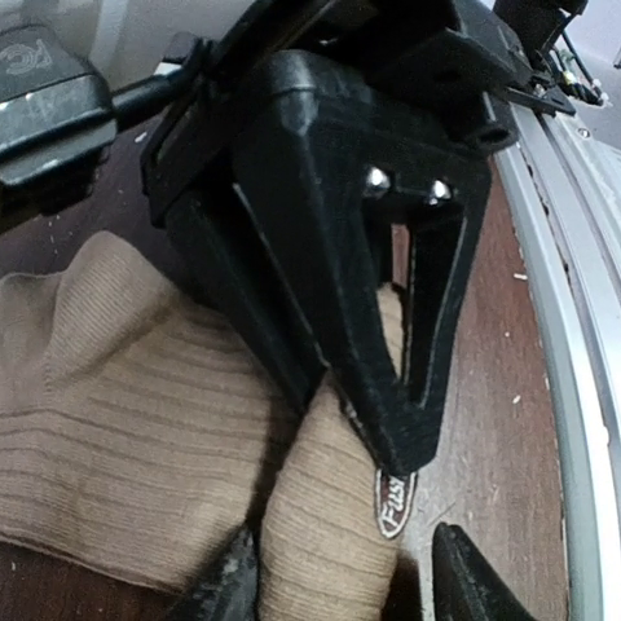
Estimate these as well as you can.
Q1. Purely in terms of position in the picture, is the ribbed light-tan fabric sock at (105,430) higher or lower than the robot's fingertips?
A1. Higher

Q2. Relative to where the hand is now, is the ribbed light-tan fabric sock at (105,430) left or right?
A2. Left

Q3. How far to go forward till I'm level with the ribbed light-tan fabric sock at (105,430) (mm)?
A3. 16 millimeters

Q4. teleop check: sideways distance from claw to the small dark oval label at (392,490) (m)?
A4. 0.010 meters to the right

